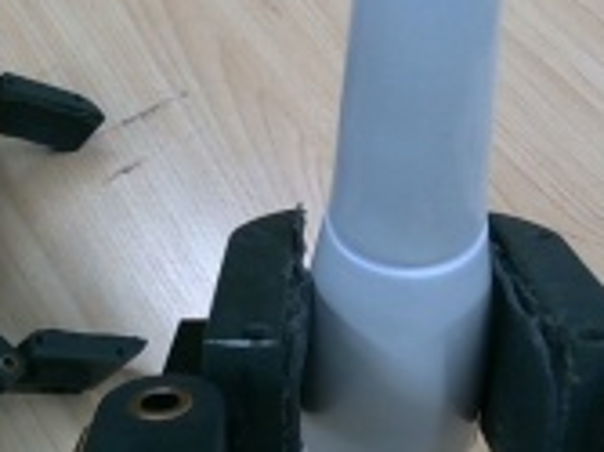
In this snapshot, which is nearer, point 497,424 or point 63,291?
point 497,424

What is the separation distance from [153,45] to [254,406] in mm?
281

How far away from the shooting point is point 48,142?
0.987ft

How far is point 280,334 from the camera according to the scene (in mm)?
76

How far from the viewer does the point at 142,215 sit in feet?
0.970

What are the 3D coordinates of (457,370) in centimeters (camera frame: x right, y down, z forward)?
(1.8, 1.7, 9.0)

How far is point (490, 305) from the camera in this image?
3.55 inches

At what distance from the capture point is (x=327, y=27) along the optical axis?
13.14 inches

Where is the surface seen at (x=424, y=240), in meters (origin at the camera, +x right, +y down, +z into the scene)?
(0.013, 0.001, 0.081)

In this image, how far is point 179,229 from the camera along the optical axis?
0.291 metres

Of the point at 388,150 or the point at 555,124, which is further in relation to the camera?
the point at 555,124

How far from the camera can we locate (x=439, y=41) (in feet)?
0.238

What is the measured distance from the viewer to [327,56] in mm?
327

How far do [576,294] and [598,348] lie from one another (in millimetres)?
10

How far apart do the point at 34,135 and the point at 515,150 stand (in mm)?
182

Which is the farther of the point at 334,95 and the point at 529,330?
the point at 334,95

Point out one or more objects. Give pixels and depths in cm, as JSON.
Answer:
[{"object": "white tube", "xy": [421, 121], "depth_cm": 7.6}]

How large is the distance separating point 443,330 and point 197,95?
25.0 cm
